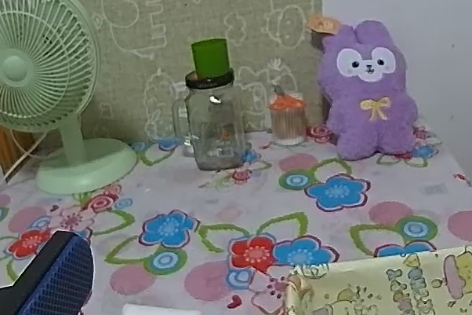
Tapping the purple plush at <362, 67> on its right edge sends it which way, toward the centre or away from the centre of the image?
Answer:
toward the centre
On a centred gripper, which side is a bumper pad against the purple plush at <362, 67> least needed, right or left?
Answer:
left
